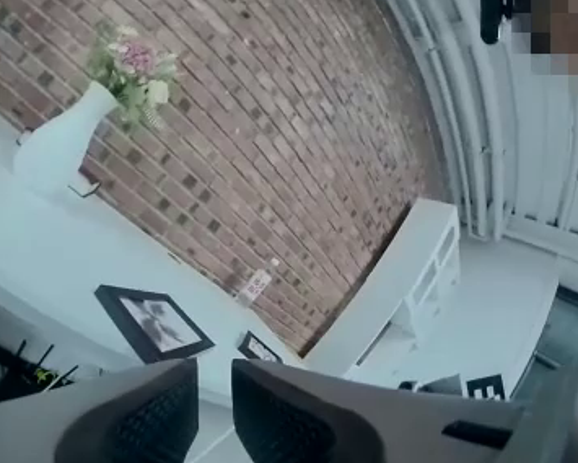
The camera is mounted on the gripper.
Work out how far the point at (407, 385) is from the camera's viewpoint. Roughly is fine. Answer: ~0.22 metres
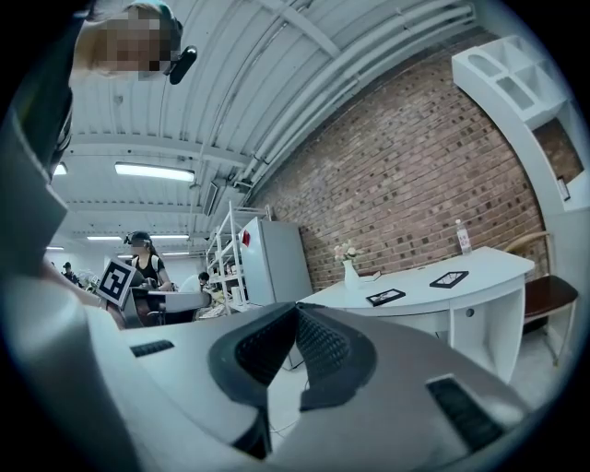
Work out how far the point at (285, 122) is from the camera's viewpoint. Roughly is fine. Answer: ~1.37 metres
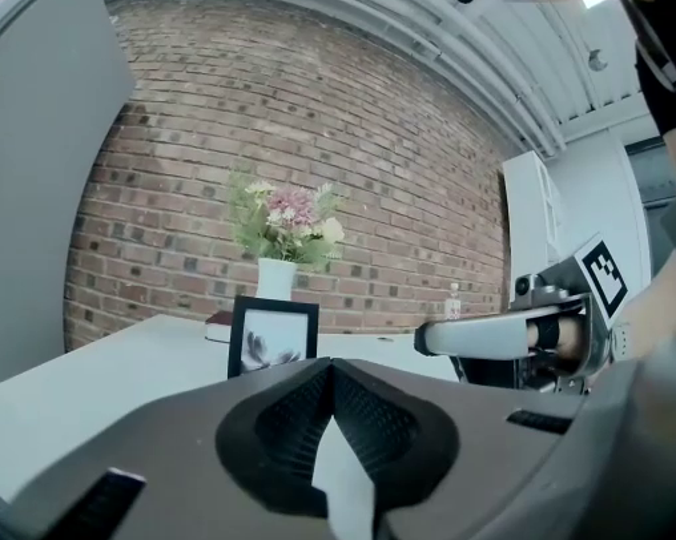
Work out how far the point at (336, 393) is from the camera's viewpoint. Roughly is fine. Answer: ~0.10 metres
